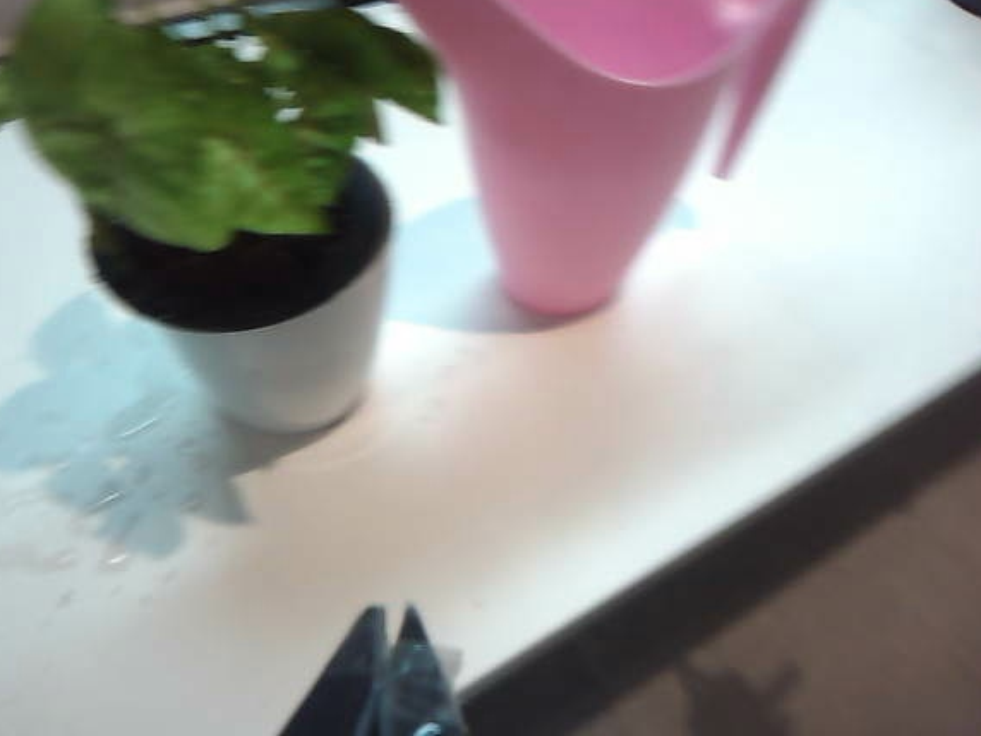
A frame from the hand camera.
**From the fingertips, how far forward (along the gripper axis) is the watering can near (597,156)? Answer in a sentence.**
Moving straight along its axis, the tool tip reaches the level of the watering can near (597,156) after 290 millimeters.

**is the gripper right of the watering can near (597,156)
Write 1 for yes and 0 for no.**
0

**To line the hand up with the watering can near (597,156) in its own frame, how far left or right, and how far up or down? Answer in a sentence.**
The in-plane displacement from the gripper axis to the watering can near (597,156) amounts to 66 millimeters to the right and 27 millimeters down.

